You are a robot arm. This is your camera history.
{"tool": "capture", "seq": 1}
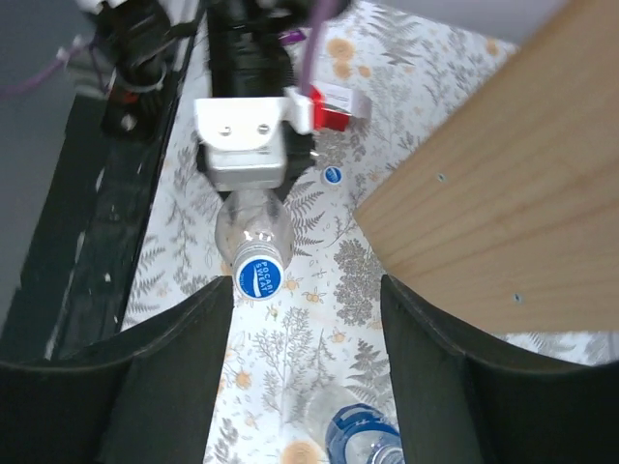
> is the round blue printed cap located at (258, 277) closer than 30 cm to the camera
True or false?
True
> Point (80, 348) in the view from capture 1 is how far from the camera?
~44.0 cm
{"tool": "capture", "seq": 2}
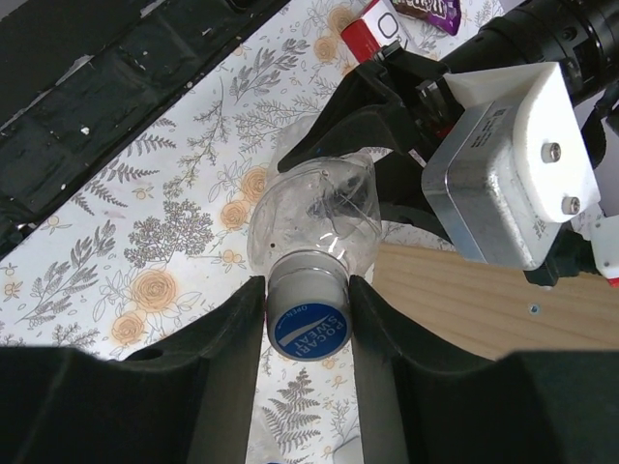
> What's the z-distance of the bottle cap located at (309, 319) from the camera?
~12.7 cm
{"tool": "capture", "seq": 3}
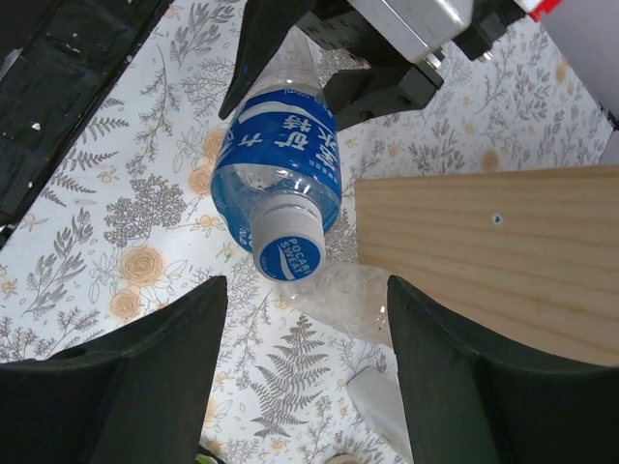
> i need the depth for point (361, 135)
~47.6 cm
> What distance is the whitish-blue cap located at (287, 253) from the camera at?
~15.9 cm
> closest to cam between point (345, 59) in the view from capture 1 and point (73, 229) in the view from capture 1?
Point (73, 229) in the view from capture 1
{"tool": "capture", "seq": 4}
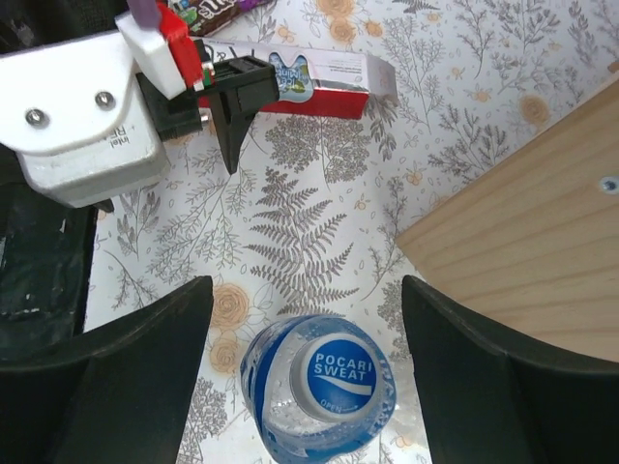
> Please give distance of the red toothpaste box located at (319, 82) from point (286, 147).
~6.8 cm
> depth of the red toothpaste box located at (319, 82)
~35.8 cm
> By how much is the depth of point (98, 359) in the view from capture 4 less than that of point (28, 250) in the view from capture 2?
24.3 cm
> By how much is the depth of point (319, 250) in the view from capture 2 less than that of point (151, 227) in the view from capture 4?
19.0 cm
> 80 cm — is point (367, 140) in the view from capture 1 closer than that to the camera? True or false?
True
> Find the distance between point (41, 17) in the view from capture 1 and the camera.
~53.5 cm
